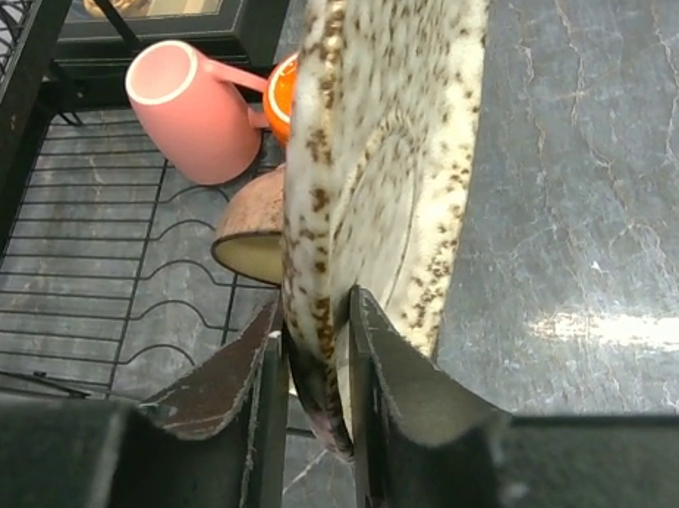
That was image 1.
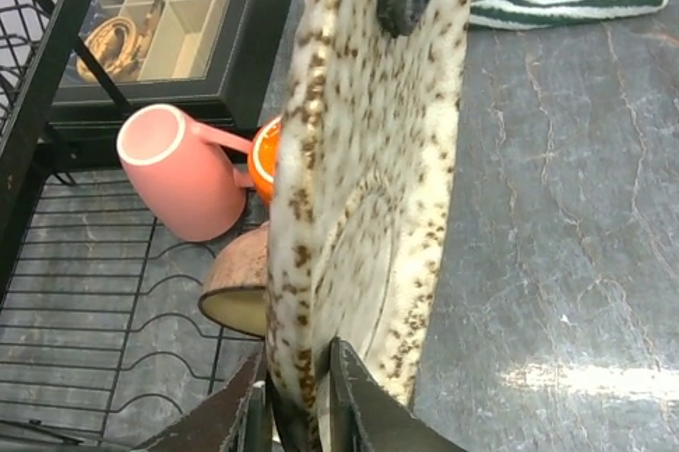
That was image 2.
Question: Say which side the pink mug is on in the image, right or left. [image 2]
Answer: left

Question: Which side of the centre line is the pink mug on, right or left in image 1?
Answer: left

